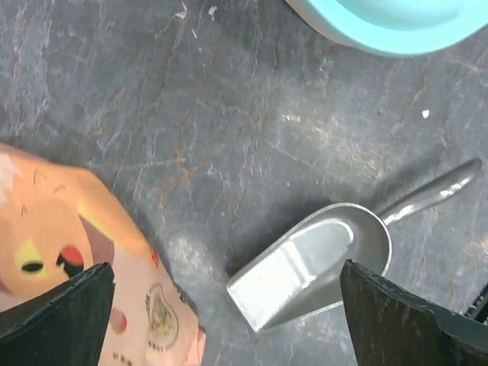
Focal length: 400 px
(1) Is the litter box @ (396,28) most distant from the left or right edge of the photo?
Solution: left
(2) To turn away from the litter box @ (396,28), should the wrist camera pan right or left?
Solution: left
